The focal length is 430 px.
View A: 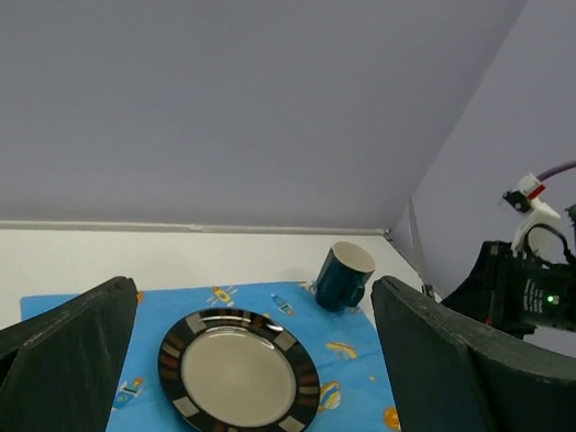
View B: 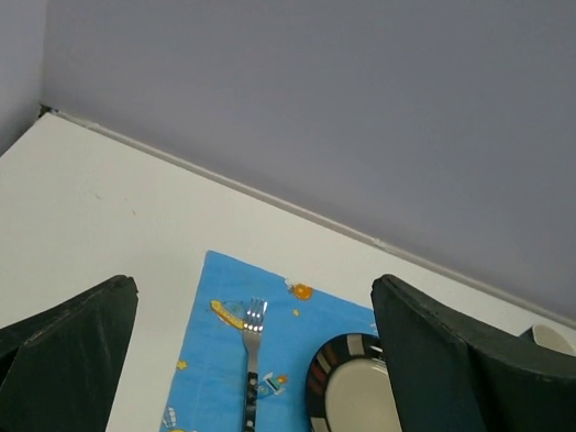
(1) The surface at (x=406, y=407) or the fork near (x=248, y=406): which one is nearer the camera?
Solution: The surface at (x=406, y=407)
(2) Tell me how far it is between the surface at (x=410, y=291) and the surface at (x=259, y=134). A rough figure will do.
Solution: Roughly 58 centimeters
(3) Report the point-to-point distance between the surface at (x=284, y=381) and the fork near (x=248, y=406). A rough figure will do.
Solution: Roughly 6 centimeters
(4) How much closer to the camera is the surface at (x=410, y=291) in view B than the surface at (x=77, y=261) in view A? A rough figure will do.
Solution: 52 centimeters
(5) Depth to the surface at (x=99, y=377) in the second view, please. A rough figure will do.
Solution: Roughly 11 centimeters
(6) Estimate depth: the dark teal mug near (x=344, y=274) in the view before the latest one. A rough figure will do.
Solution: Roughly 72 centimeters
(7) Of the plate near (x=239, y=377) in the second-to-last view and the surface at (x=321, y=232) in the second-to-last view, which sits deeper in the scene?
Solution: The surface at (x=321, y=232) in the second-to-last view
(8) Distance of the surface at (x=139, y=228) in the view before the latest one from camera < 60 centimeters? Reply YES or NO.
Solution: NO
